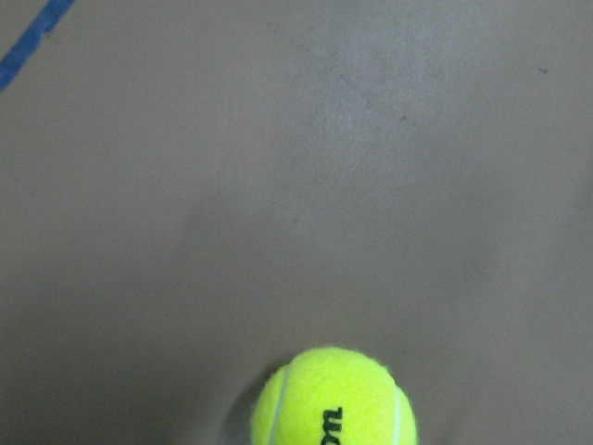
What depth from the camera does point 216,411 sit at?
0.210 m

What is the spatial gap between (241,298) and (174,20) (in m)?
0.144

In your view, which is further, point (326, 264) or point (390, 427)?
point (326, 264)

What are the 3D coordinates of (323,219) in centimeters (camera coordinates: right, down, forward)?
(1.3, -0.1, 22.1)

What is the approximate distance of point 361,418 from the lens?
0.521 feet

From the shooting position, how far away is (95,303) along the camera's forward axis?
0.674ft

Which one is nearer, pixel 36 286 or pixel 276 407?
pixel 276 407

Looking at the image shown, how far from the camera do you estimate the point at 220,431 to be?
8.26 inches

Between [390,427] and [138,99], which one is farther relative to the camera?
[138,99]

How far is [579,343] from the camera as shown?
23.6cm

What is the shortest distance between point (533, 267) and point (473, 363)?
0.062 m

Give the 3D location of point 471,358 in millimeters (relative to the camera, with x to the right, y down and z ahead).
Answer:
(92, 73, 227)

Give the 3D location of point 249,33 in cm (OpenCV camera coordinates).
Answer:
(-2.5, -9.6, 22.0)

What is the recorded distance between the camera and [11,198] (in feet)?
0.665

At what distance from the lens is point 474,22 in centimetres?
23.6

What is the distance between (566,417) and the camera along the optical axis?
232 millimetres

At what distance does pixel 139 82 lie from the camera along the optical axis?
0.212 metres

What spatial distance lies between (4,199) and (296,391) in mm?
162

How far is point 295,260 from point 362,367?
64mm

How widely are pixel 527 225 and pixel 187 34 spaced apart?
0.679 ft

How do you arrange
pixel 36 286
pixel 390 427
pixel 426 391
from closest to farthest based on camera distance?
pixel 390 427 < pixel 36 286 < pixel 426 391

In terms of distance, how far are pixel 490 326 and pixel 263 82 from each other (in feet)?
0.577

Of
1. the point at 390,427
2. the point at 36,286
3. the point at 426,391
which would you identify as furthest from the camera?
the point at 426,391
